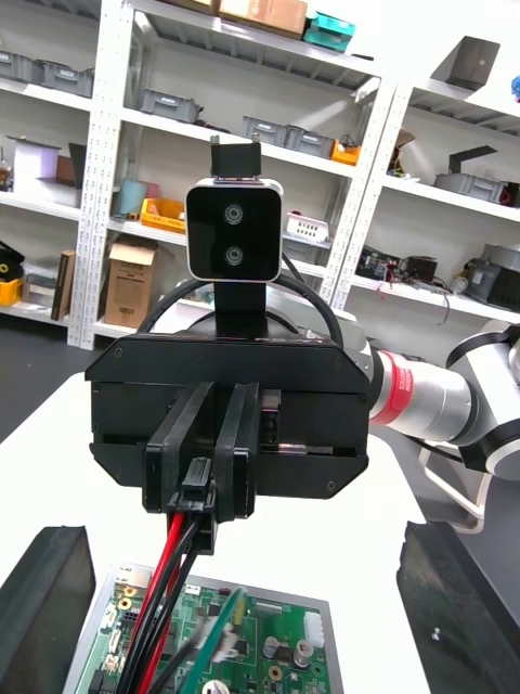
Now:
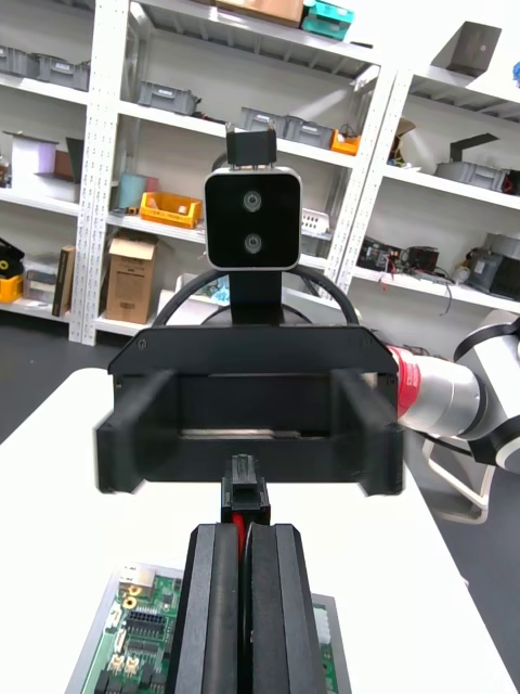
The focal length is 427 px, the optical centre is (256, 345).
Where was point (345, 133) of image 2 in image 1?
[345, 144]
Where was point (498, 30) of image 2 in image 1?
[497, 45]
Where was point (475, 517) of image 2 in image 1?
[470, 527]
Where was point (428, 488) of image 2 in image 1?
[425, 497]
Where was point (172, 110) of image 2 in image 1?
[175, 117]
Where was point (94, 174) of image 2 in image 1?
[96, 179]
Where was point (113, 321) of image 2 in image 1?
[111, 326]
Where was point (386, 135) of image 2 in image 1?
[385, 145]
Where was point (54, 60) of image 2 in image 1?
[59, 67]
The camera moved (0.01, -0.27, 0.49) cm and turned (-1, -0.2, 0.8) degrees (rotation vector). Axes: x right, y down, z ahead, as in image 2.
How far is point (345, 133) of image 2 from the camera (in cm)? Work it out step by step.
In image 1: (345, 144)
Lens distortion: small
With the camera's turn undone = (345, 144) rotated by (1, 0.2, -0.8) degrees = (344, 133)
Disparity in x = 344 − 345 = -1 px, too small to triangulate
Estimated depth ≈ 224.9 cm
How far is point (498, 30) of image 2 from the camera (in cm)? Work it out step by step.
In image 1: (497, 45)
Lens distortion: small
With the camera's turn undone = (497, 45) rotated by (1, 0.2, -0.8) degrees = (498, 30)
Disparity in x = 498 − 498 = 0 px, too small to triangulate
Estimated depth ≈ 187.0 cm
